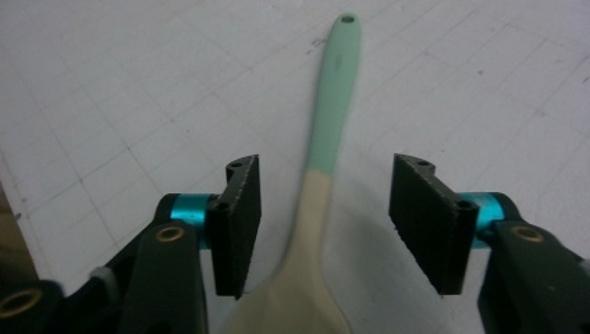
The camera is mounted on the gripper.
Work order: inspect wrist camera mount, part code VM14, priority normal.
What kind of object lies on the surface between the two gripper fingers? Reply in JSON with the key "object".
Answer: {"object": "spatula"}
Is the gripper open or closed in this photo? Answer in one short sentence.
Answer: The gripper is open.
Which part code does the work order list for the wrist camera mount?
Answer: Part code VM14
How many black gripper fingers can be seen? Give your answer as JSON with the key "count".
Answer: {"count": 2}
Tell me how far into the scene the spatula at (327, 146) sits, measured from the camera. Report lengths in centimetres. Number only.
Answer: 13
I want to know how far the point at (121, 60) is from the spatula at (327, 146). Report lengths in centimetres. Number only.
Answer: 13
